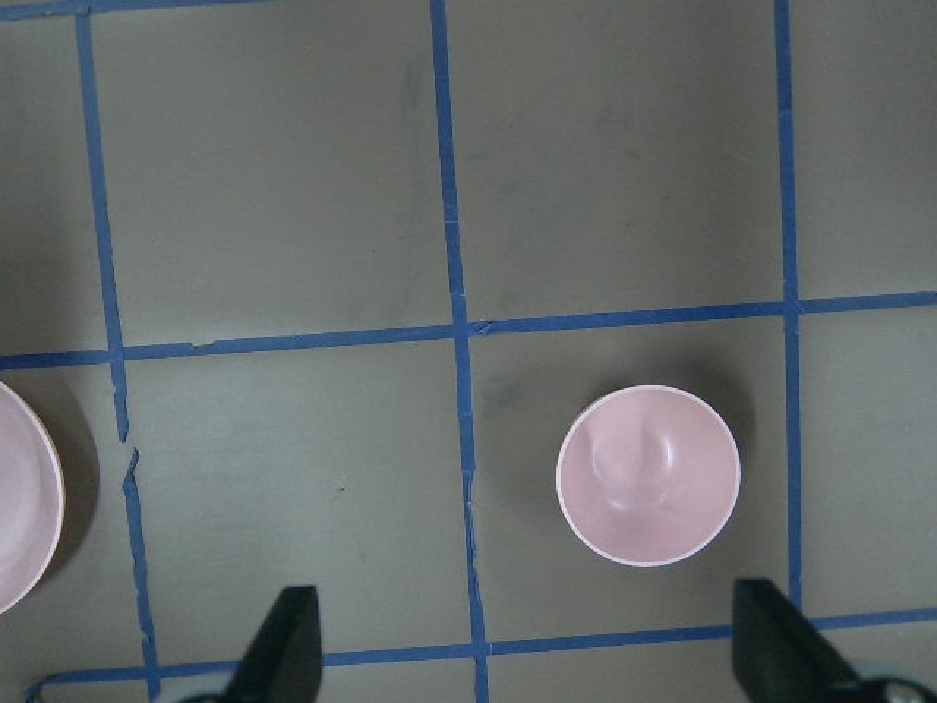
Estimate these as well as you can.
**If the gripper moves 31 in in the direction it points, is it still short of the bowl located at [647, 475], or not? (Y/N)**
N.

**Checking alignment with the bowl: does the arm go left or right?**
right

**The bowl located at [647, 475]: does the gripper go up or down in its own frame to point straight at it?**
Down.

